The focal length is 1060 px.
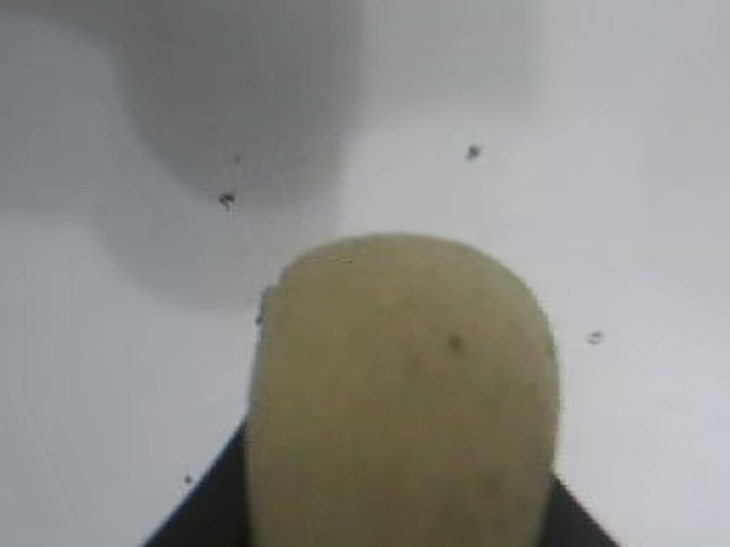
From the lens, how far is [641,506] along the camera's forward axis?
0.704 ft

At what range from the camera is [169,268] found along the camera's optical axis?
201 mm

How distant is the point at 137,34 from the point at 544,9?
0.073 m

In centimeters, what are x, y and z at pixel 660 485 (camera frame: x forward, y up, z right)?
(21.4, -4.2, 5.8)

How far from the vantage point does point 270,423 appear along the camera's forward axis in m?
0.087

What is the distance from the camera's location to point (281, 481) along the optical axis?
85 mm

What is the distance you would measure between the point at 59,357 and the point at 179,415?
2.5cm

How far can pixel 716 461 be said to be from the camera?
0.212m

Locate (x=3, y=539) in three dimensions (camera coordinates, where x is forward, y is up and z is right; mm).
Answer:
(216, -52, -71)

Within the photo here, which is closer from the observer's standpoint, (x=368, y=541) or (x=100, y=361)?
(x=368, y=541)

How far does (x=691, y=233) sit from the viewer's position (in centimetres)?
20.0

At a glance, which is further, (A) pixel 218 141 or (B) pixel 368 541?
(A) pixel 218 141

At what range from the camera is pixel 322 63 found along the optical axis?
0.191m

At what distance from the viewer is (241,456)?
0.337 feet

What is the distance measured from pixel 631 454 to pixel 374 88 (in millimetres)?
88
